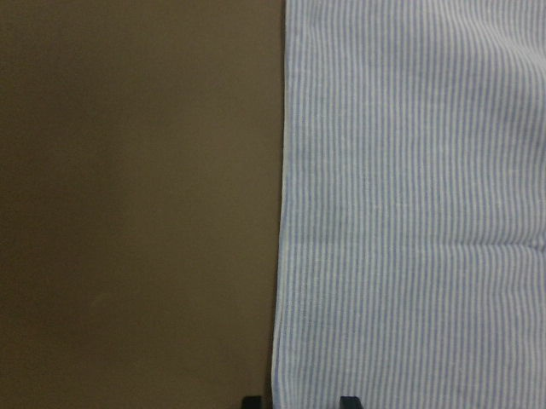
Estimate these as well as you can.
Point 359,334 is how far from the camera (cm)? 16.0
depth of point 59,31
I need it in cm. 16.7
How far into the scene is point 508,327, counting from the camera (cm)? 16.0
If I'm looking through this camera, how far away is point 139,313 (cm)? 16.0
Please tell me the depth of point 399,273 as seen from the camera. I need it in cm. 16.2
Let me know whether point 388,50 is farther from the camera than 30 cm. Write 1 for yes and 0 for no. 0
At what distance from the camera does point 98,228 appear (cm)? 16.2
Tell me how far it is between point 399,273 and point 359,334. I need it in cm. 2.9
